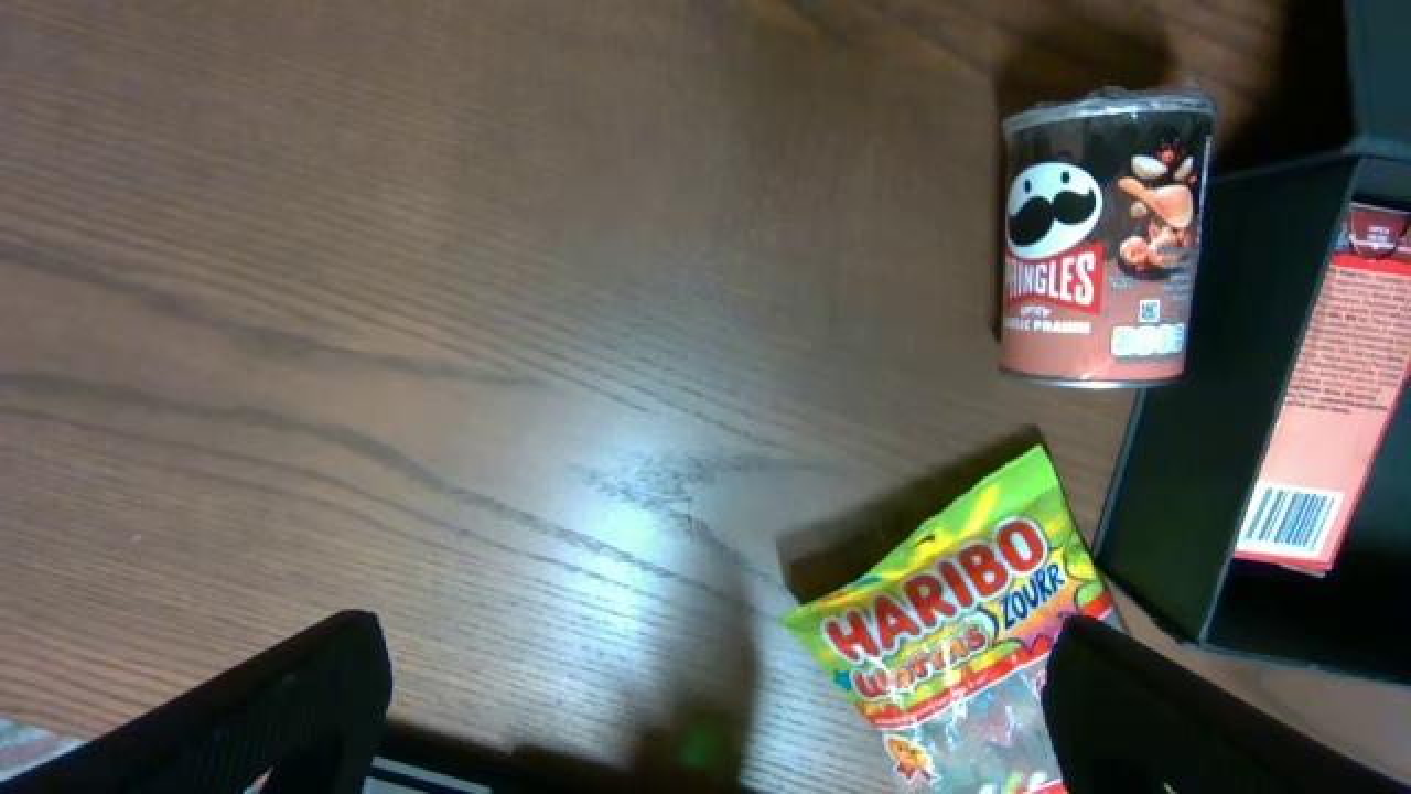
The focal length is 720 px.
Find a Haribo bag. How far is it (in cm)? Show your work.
Pixel: (929, 638)
Endpoints: (882, 730), (1099, 582)
Size in the image = √((1099 − 882)² + (730 − 582)²) = 263 px
Actual size ≈ 12.3 cm
Distance from the camera = focal length × actual size ÷ size in the image = 720 × 12.3 ÷ 263 = 33.7 cm
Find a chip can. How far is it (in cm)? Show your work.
Pixel: (1110, 153)
Endpoints: (1107, 89), (1107, 387)
Size in the image = 387 − 89 = 298 px
Actual size ≈ 10.4 cm
Distance from the camera = focal length × actual size ÷ size in the image = 720 × 10.4 ÷ 298 = 25.1 cm
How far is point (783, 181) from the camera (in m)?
0.32
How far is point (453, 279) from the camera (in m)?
0.33
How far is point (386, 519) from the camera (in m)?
0.36
